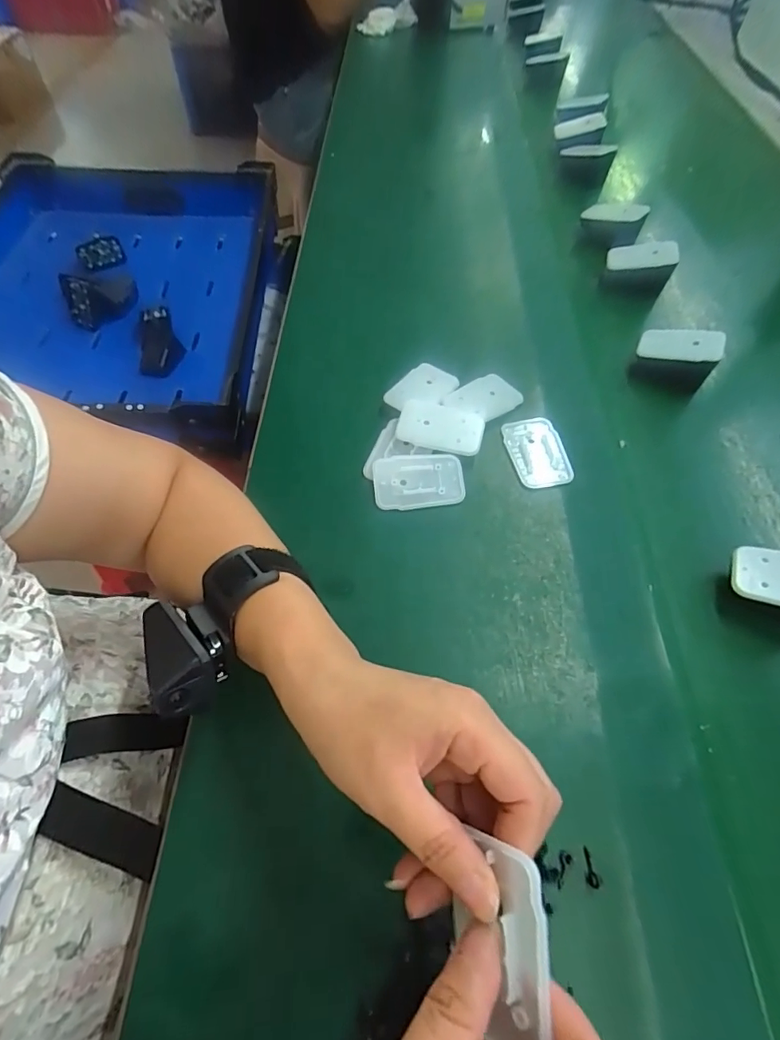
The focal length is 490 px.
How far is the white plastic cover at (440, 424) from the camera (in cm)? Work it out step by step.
Opposite edges: (398, 418), (482, 438)
Real span ≈ 7.1 cm
Span in pixels = √((482 - 398)² + (438 - 418)²) = 86 px
Depth = focal length · real span / span in pixels = 490 · 7.1 / 86 = 40.5 cm
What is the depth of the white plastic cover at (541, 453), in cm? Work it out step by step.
Opposite edges: (523, 419), (551, 487)
Real span ≈ 6.1 cm
Span in pixels = √((551 - 523)² + (487 - 419)²) = 74 px
Depth = focal length · real span / span in pixels = 490 · 6.1 / 74 = 40.4 cm
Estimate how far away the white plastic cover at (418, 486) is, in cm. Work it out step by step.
Opposite edges: (373, 488), (463, 477)
Real span ≈ 7.1 cm
Span in pixels = √((463 - 373)² + (488 - 477)²) = 91 px
Depth = focal length · real span / span in pixels = 490 · 7.1 / 91 = 38.2 cm
